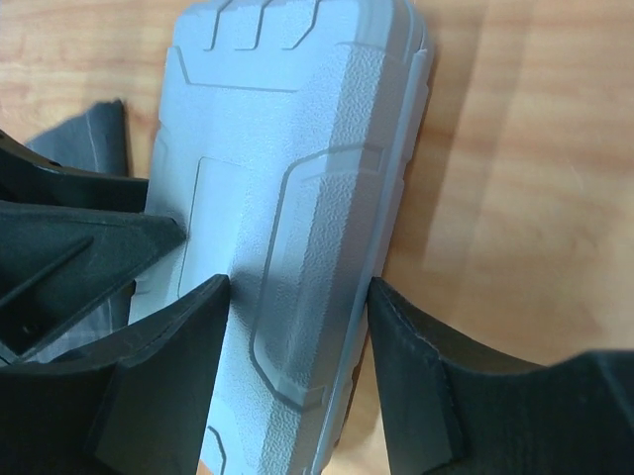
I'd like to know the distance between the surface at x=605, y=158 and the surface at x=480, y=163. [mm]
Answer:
Around 36 mm, point to point.
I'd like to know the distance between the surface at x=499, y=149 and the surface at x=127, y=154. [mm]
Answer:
Around 256 mm, point to point.
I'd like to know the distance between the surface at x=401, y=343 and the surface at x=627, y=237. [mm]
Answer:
Around 80 mm, point to point.
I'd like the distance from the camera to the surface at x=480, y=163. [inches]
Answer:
The surface at x=480, y=163 sits about 5.5 in away.
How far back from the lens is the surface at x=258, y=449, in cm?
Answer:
13.5 cm.
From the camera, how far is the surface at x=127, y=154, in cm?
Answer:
About 28.6 cm.
